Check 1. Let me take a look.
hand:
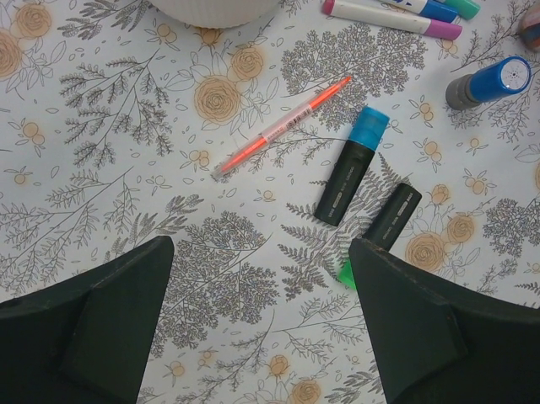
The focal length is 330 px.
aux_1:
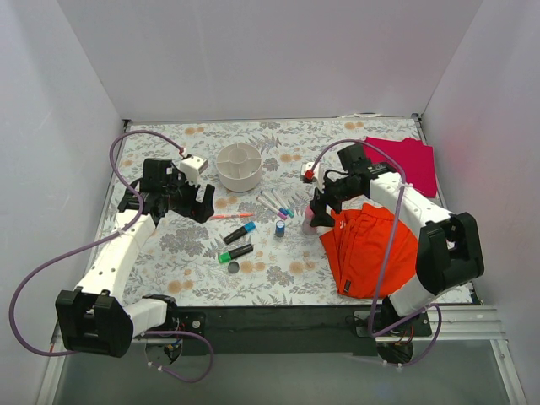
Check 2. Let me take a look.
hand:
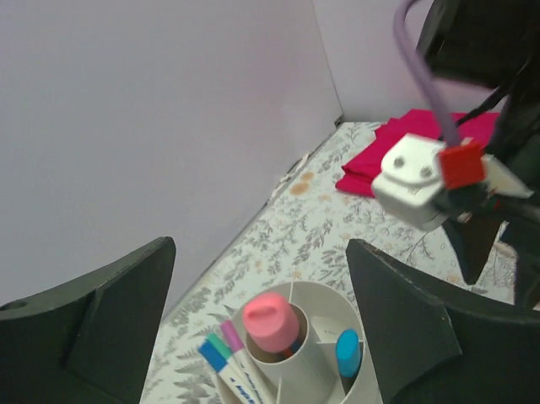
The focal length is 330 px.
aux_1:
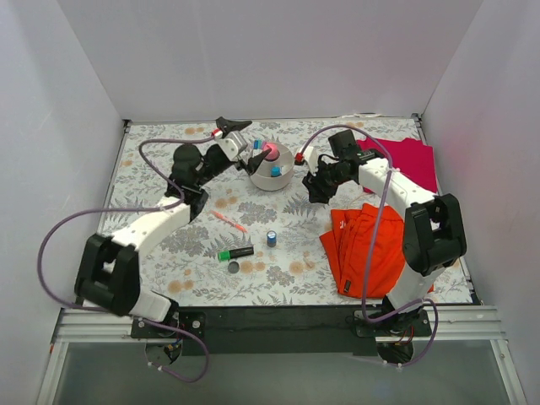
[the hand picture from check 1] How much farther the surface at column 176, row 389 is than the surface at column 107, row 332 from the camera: 21.5 centimetres.
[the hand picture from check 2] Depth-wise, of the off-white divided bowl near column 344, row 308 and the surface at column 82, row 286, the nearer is the surface at column 82, row 286.
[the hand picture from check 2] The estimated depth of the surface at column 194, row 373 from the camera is 43.5 centimetres.
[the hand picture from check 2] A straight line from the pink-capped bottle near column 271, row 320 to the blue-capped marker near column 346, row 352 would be 6.2 centimetres long.
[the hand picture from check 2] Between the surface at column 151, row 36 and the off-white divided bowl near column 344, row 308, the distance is 45.4 centimetres.
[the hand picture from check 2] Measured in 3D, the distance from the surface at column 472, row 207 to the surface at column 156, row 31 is 48.5 centimetres.
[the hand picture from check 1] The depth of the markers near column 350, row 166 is 28.3 centimetres.
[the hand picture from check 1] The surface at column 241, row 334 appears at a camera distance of 30.5 centimetres.
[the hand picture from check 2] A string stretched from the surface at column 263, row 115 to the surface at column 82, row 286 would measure 61.1 centimetres.
